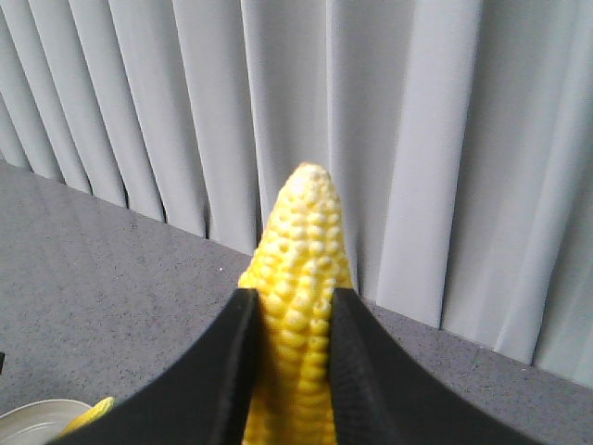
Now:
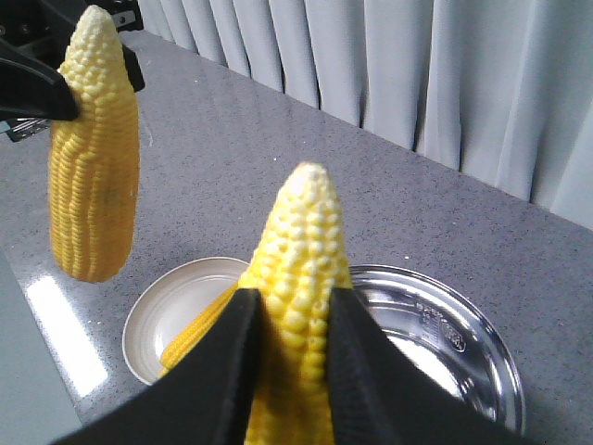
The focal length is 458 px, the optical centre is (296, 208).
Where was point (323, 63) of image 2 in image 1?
[164, 180]
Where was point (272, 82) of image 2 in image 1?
[115, 197]
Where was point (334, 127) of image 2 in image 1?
[180, 240]
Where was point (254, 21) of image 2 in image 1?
[91, 141]
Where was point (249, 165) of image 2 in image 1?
[88, 288]
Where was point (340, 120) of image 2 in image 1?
[186, 232]
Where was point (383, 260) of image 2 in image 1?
hidden
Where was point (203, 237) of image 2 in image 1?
[29, 379]
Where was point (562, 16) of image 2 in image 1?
[354, 145]
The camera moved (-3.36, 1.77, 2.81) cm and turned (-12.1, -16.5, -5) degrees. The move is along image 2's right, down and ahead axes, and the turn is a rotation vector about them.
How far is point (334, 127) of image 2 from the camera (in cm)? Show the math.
Match in image 1: (180, 240)
Lens distortion: small
Corrected for the turn = (180, 240) rotated by (12.1, 16.5, 5) degrees = (316, 138)
Parallax in x = 316 - 334 = -18 px
Pixels from centre = 316 - 296 = 20 px
Depth = (focal length * move right - pixels from centre * move ahead) / parallax = (458 * (-3.36) - 20 * 2.81) / (-18) = (-1538.88 - 56.2) / (-18) = -1595.08 / (-18) = 88.6 cm
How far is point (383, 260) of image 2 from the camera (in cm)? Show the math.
Match in image 1: hidden, so can't triangulate
Estimated depth: about 64.0 cm
